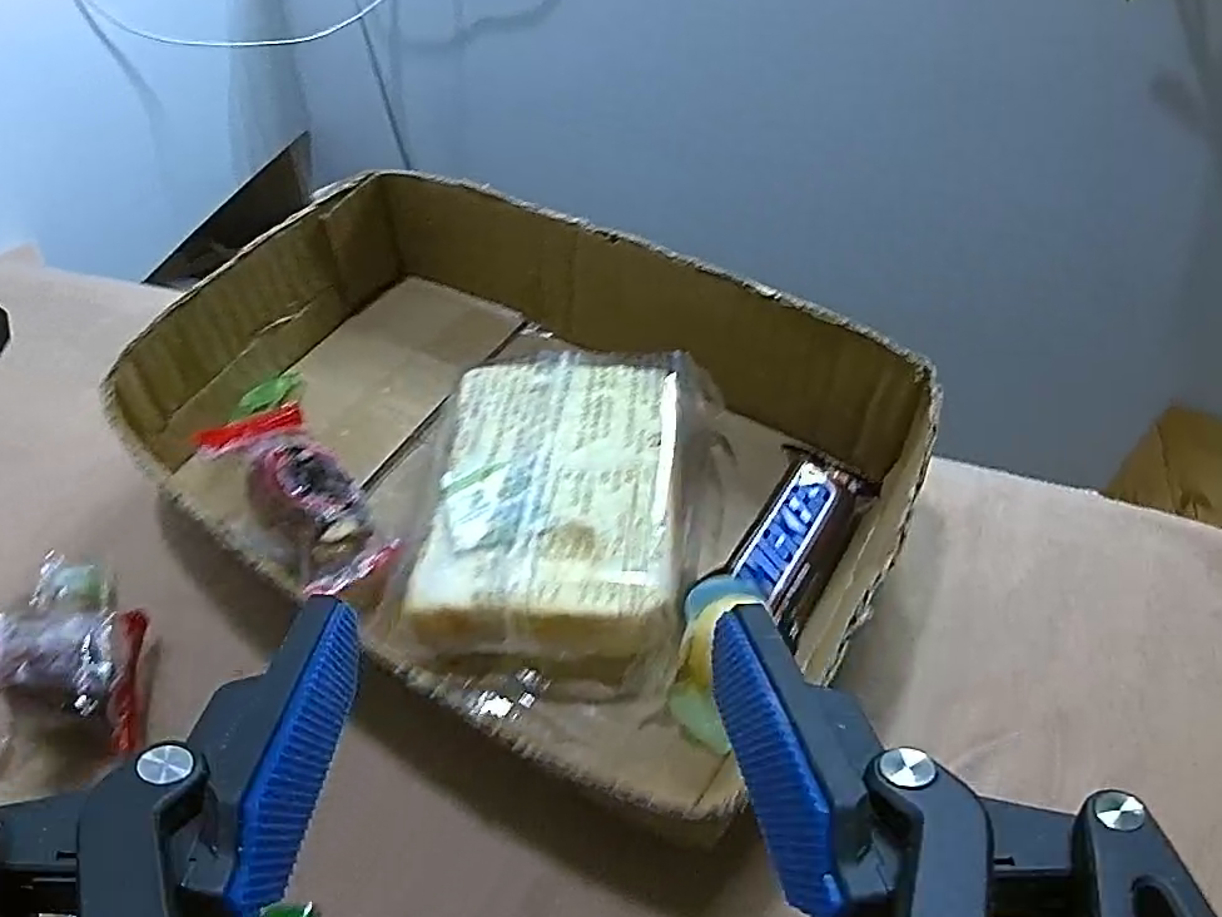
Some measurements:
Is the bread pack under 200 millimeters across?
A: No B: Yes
B: Yes
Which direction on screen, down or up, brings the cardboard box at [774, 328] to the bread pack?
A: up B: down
B: down
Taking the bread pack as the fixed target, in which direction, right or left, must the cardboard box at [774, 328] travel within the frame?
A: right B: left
B: left
